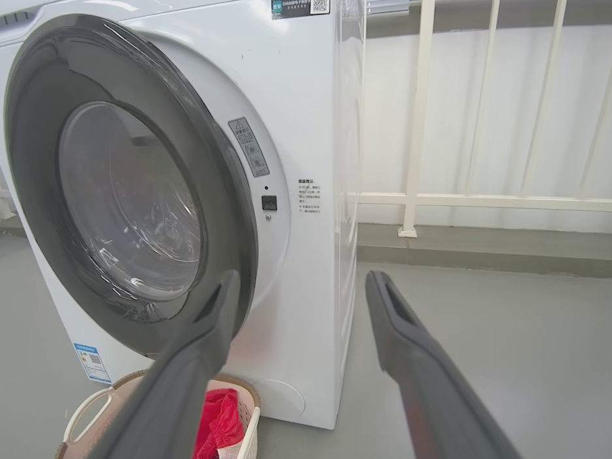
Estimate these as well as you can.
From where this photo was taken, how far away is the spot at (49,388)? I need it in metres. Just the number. 0.713
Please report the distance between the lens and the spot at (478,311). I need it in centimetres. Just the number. 94.2
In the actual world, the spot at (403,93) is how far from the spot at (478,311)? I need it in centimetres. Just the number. 76.5
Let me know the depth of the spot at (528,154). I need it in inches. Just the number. 44.3
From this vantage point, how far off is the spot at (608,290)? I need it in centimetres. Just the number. 100.3
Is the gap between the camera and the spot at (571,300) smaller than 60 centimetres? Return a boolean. false
